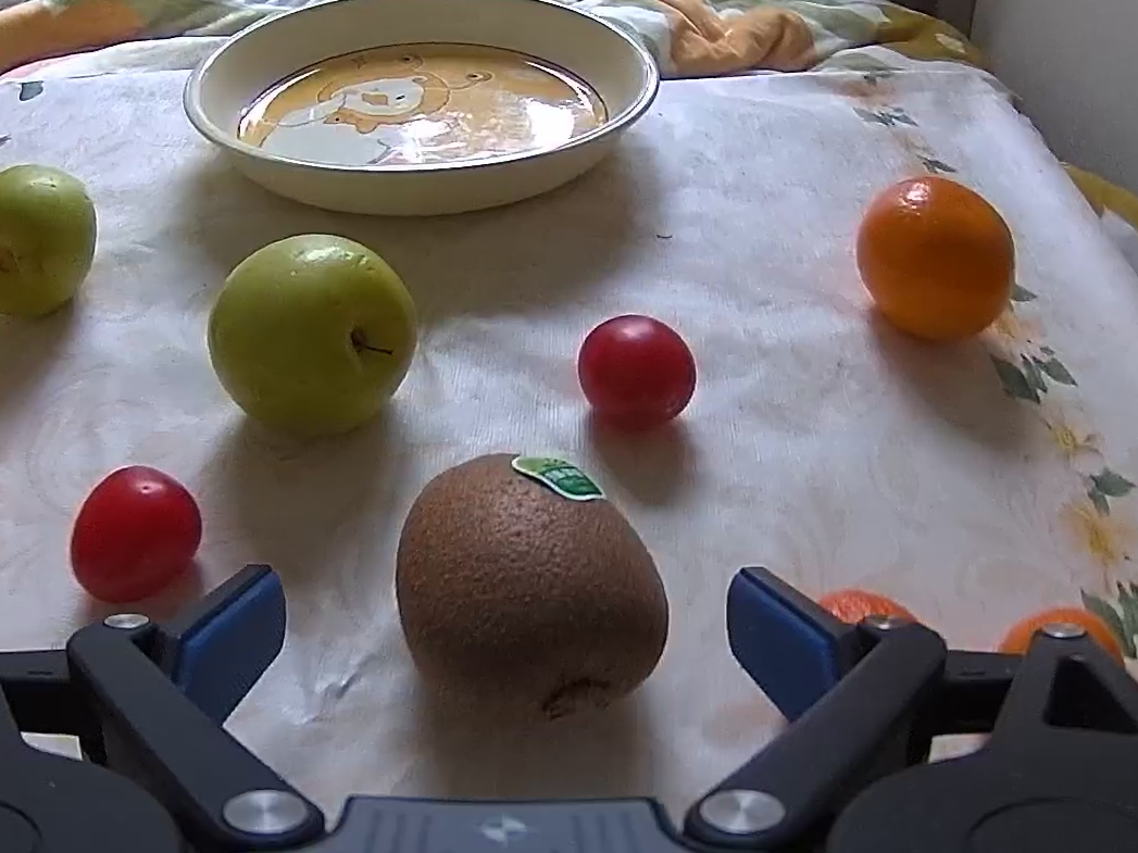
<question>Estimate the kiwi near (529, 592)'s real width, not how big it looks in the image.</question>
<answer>I'd put it at 5 cm.</answer>
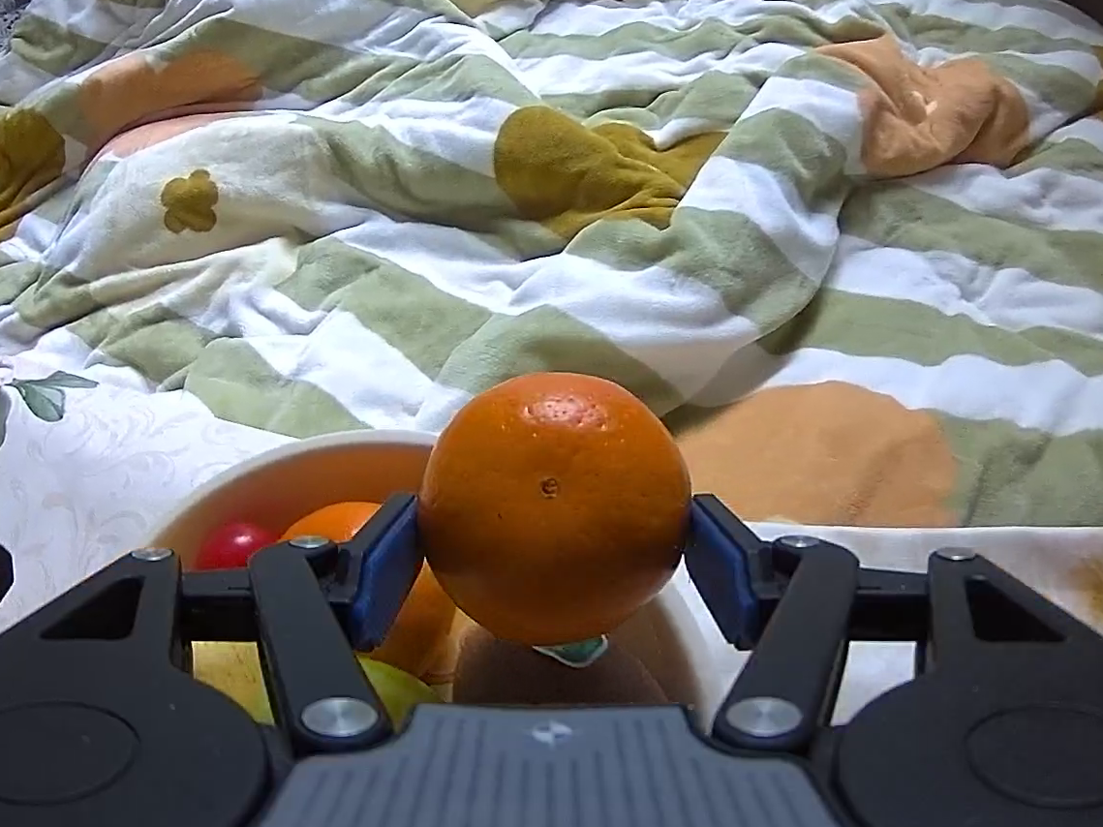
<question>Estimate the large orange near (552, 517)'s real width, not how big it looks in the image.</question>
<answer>I'd put it at 5 cm.</answer>
